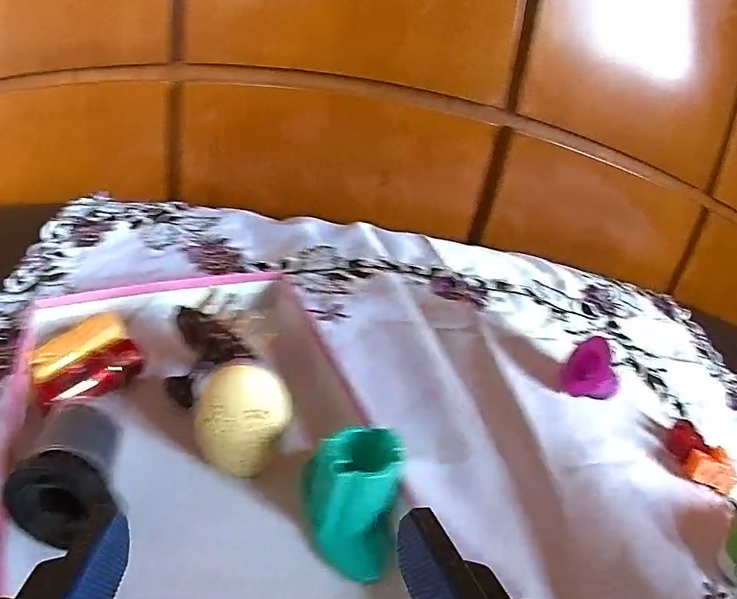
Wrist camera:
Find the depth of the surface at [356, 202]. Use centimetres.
about 57.7 cm
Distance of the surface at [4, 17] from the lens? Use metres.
about 0.372 m
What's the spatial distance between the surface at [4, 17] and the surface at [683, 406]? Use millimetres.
about 821 mm
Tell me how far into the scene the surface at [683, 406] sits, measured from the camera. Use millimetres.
about 414 mm
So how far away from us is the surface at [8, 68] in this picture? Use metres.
about 0.406 m
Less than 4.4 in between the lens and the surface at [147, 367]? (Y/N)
N
